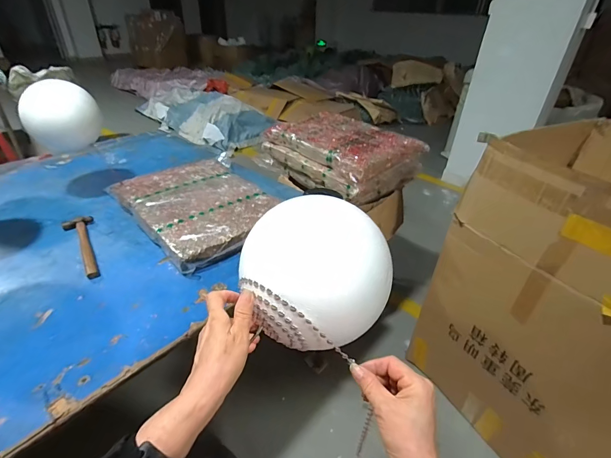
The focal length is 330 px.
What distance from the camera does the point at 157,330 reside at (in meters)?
0.666

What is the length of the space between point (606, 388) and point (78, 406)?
1117mm

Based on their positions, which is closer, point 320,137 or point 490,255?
point 490,255

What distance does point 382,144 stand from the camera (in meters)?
1.216

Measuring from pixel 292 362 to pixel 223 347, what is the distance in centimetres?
109.1

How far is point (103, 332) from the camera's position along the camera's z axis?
65.2 centimetres

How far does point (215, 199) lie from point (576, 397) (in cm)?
111.1

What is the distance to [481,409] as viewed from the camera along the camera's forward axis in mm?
1179

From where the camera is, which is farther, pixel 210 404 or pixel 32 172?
pixel 32 172

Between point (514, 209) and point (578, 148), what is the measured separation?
592 millimetres

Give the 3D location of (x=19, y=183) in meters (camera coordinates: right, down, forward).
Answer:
(-0.998, -0.159, 1.163)

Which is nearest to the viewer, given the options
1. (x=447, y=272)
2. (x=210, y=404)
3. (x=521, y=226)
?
(x=210, y=404)

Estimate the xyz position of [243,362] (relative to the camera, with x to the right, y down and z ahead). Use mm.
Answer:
(-62, 135, 337)

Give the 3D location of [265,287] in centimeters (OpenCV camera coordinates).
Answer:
(-4.4, 6.4, 36.5)

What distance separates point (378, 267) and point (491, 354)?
889 mm

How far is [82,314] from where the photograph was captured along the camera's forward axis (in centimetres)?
68.9

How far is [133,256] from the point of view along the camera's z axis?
84.7 centimetres

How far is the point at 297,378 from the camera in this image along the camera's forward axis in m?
1.306

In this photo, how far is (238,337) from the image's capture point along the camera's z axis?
1.124 ft

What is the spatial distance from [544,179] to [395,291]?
50.69 inches

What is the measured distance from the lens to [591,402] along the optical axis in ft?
2.745

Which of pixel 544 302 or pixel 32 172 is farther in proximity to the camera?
pixel 32 172

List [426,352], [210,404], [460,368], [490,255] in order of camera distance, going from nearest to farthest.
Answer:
1. [210,404]
2. [490,255]
3. [460,368]
4. [426,352]
